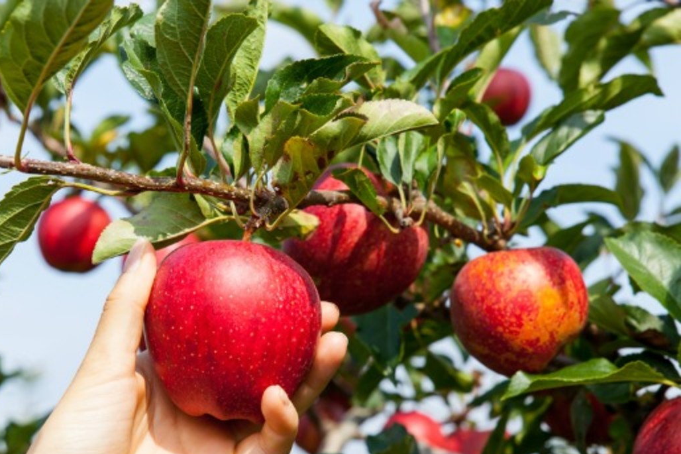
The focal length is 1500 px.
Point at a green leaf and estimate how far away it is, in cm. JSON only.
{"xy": [585, 377], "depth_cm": 69.0}
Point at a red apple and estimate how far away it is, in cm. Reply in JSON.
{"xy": [231, 327], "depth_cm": 63.6}
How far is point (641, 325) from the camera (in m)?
0.786
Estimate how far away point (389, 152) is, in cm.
77.3
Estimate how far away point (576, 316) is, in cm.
76.4
